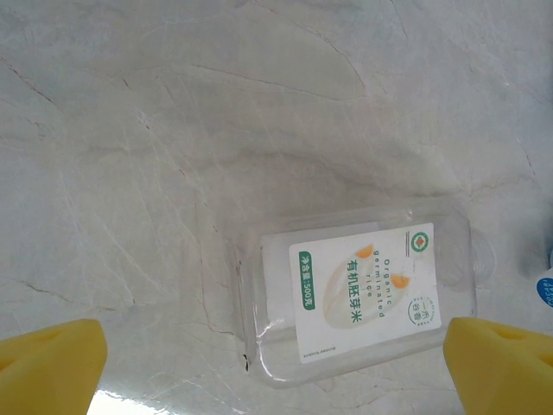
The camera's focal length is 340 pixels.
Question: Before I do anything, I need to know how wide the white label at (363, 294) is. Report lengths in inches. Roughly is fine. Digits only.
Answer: 2

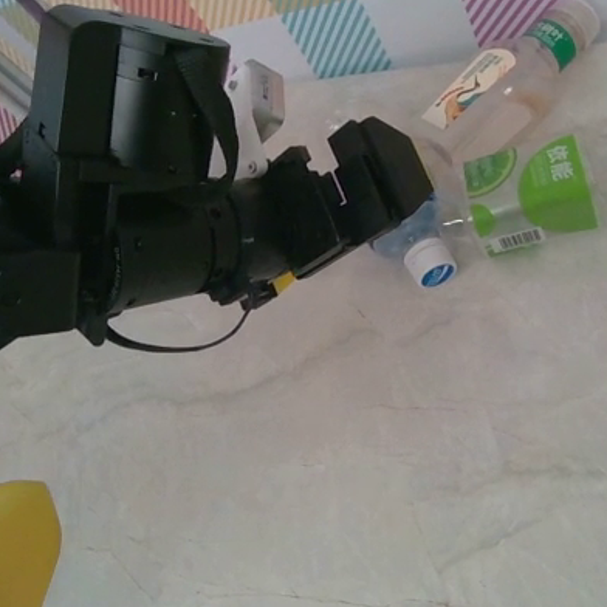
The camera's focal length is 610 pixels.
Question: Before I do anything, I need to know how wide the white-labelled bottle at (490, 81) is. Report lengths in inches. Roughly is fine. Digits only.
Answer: 3

